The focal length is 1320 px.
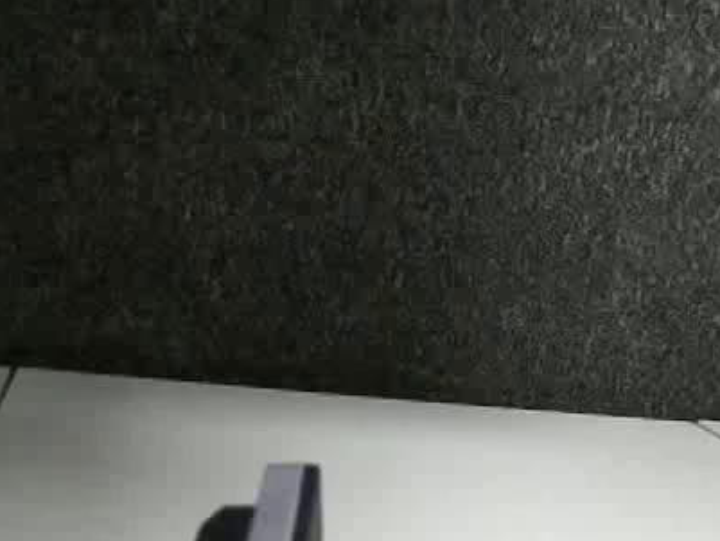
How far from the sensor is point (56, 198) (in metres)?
0.82

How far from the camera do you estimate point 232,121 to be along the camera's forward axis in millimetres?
827

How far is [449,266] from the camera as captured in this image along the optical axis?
0.86 meters

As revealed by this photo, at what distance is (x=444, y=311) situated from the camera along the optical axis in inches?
34.00

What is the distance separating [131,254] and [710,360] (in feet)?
1.30

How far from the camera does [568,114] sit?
0.86m

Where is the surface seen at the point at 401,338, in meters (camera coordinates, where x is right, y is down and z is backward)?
(0.028, 0.045, -0.863)

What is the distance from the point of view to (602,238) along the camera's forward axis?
0.87 meters

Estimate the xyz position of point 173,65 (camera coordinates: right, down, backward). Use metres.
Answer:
(-0.112, -0.123, -0.817)

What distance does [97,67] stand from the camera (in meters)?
0.81

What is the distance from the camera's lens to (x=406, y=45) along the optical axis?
835 millimetres

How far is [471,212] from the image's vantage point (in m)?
0.86

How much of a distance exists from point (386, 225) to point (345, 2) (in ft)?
0.46

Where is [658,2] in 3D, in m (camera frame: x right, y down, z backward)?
(0.193, -0.172, -0.853)
